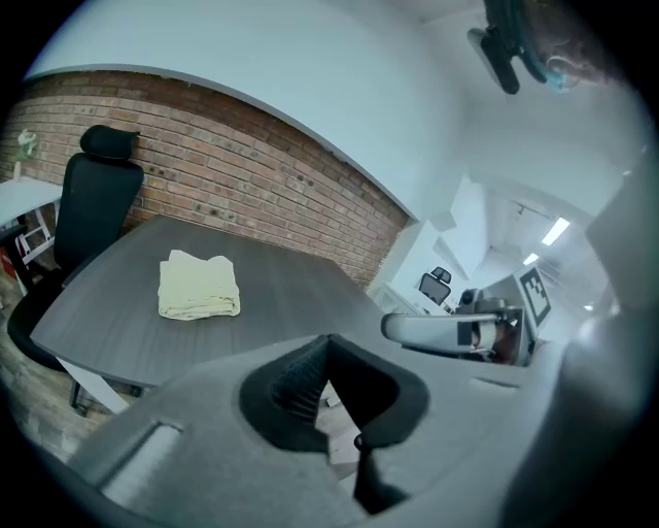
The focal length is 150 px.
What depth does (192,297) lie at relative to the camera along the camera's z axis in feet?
1.05

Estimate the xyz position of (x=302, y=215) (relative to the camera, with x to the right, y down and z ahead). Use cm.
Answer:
(-17.1, -28.7, 96.6)

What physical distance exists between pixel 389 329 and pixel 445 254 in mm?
2861

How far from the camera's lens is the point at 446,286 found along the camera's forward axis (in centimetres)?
208.6

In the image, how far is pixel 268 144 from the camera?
68.8cm

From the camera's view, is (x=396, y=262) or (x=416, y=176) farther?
(x=396, y=262)

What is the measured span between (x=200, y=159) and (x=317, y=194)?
27.33 inches

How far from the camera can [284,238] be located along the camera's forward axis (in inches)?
38.73

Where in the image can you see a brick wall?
(247,174)

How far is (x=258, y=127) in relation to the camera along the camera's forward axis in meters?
0.62

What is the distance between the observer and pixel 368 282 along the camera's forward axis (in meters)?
1.61

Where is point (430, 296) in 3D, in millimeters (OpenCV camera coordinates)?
(1626, 585, 2197)

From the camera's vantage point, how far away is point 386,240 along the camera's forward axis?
1.46m

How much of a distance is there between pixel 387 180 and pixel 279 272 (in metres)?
0.92

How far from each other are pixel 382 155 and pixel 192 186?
3.671 ft

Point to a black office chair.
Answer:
(93, 196)

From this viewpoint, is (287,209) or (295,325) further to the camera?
(287,209)

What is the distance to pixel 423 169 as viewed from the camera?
3.541 feet

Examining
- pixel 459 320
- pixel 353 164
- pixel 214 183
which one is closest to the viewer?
pixel 459 320
